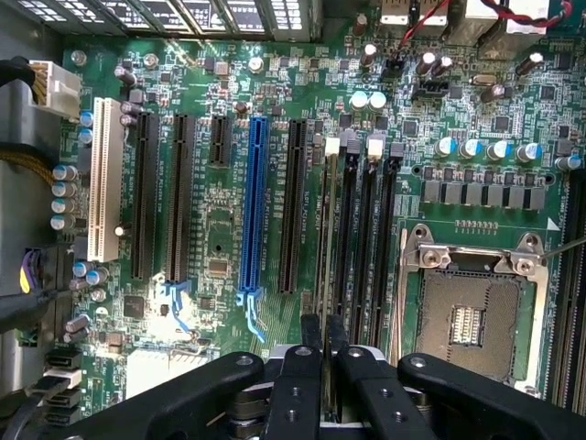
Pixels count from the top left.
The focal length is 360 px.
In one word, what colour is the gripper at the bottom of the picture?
Black
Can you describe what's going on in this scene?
A black gripper reaches in from the bottom over a computer motherboard, with its jaws around a thin upright piece near the memory slots. The board is crowded with expansion slots, capacitors and a processor socket in a metal frame. Cables come in from the left and a red and black wire crosses the top right.
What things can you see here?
I can see a motherboard with expansion slots, memory slots, capacitors and a processor socket, plus some cables and a black gripper.
Can you tell how far the surface at column 424, row 370 is from the camera? (in inches) Roughly is fine. Digits only.
4
Can you measure the CPU socket near column 467, row 316 to the surface at column 70, row 151? (in inches) Roughly is fine. Digits only.
9
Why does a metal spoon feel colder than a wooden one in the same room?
Metal conducts heat away from your hand faster than wood does, so it feels colder even at the same temperature.
What distance is the surface at column 568, row 323 from the camera at? (in inches) Roughly is fine. Digits only.
7
